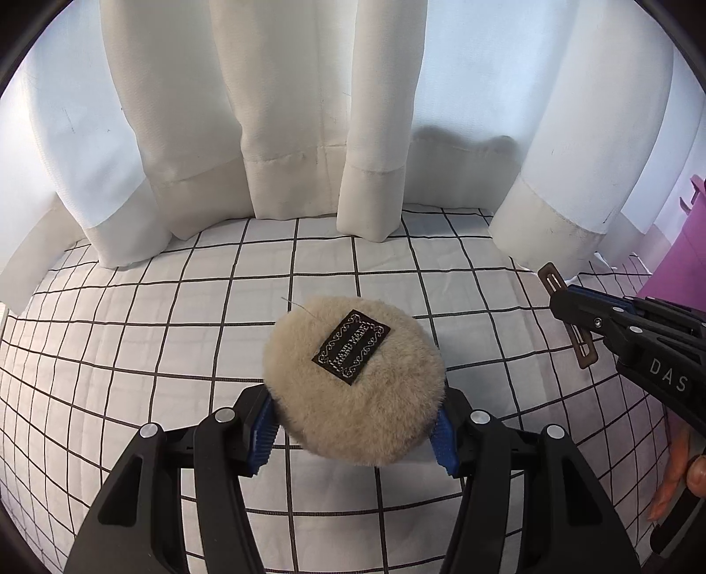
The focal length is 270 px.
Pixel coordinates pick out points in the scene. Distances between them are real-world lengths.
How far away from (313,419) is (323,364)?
20 millimetres

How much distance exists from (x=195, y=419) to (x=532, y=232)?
27.8cm

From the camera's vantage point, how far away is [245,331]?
6.50 inches

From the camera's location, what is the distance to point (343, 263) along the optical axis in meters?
0.202

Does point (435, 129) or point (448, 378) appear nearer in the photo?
point (448, 378)

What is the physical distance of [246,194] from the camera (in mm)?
207

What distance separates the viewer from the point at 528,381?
148 mm

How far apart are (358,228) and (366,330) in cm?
13.1

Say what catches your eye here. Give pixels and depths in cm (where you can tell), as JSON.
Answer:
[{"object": "clip", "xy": [586, 360]}, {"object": "round beige fluffy pom-pom charm", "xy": [353, 380], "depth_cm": 8.7}, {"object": "checked cloth", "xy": [177, 345], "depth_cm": 15.5}]

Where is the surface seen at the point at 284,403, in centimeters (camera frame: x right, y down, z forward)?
(-2.4, 3.9, 9.0)

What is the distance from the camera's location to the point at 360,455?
81mm

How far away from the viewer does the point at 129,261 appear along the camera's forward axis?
0.614ft

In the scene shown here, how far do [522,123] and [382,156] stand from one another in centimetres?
15.3

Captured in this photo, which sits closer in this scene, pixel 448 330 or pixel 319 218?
pixel 448 330

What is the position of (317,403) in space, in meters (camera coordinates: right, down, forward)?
(-0.012, 0.037, 0.086)

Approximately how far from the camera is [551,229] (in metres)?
0.167

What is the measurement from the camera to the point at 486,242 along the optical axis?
8.83 inches

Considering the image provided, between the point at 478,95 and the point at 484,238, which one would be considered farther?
the point at 484,238
